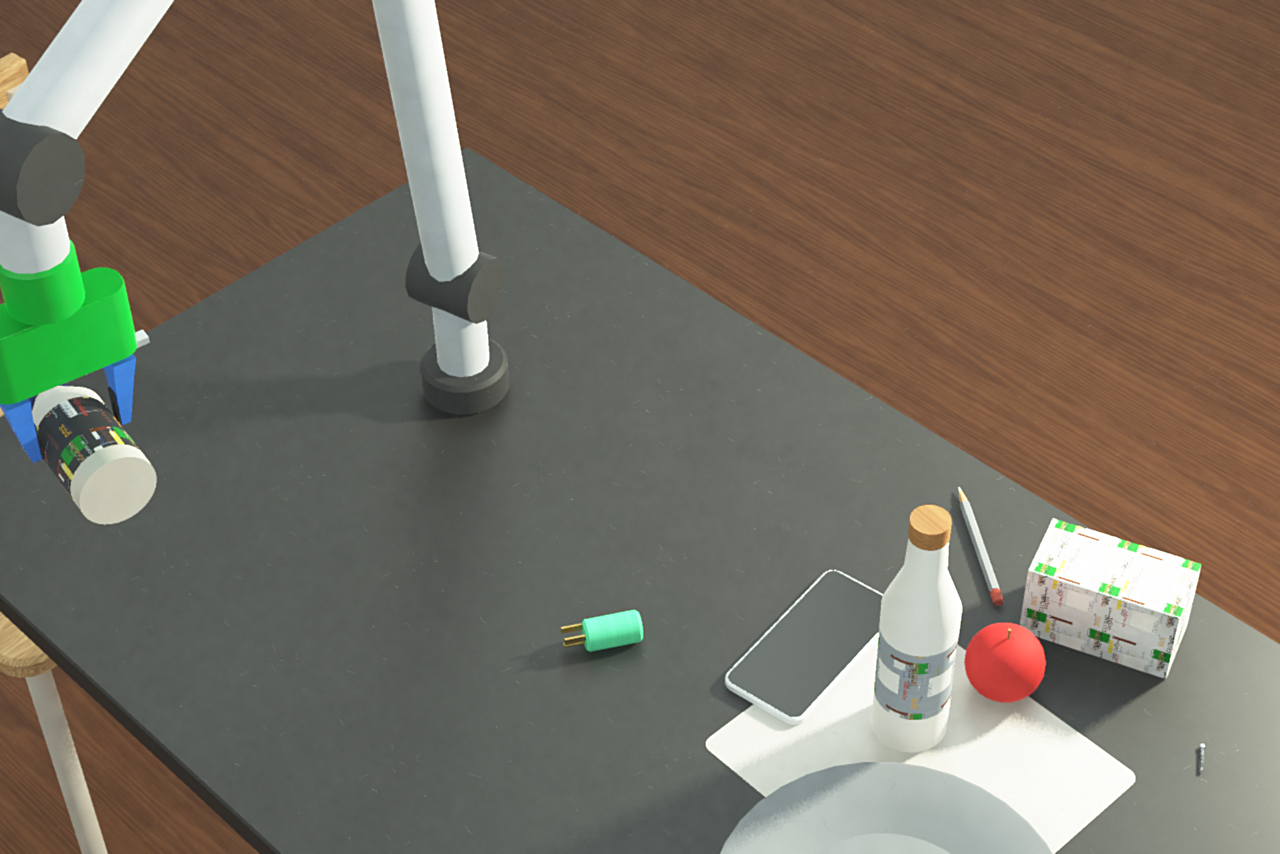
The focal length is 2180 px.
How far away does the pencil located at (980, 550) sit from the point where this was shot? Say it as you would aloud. One hundred eighty-six centimetres
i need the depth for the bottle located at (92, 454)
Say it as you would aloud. One hundred fifty centimetres
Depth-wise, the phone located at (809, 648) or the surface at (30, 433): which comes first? The surface at (30, 433)
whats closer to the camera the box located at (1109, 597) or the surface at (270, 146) The box located at (1109, 597)
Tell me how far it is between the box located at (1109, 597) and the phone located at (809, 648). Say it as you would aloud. Twenty-four centimetres
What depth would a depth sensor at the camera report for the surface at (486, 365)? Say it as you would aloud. Two hundred centimetres
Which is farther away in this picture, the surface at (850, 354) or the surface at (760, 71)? The surface at (760, 71)
